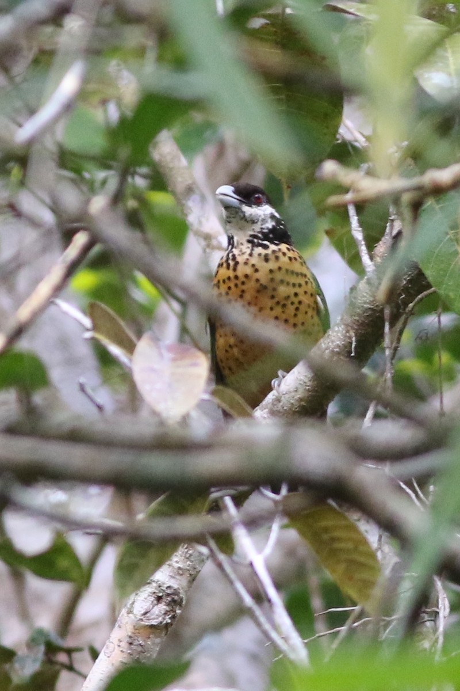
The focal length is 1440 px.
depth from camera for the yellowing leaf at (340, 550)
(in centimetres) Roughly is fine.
About 99 cm
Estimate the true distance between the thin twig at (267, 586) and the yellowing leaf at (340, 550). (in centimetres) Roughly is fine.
About 6 cm
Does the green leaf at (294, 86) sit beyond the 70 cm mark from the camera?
Yes
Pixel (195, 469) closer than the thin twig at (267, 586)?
Yes
